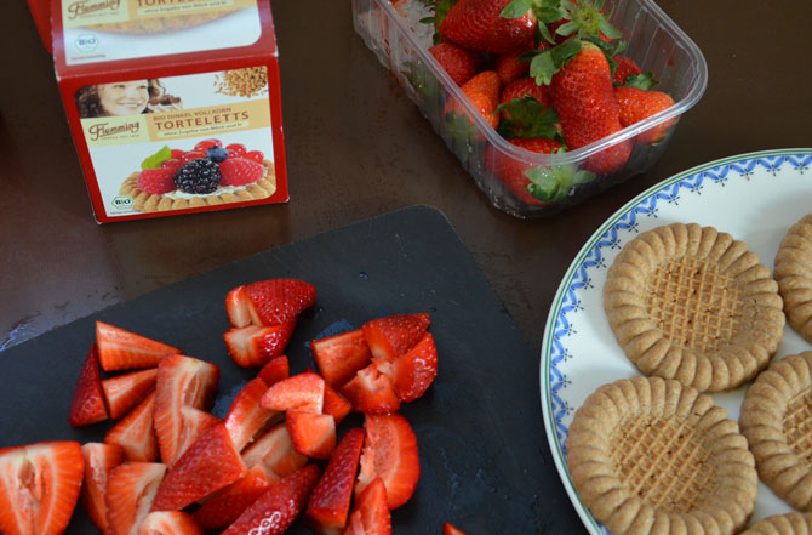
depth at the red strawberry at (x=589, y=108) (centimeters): 57
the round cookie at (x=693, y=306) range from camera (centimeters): 54
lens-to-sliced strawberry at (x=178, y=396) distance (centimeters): 52
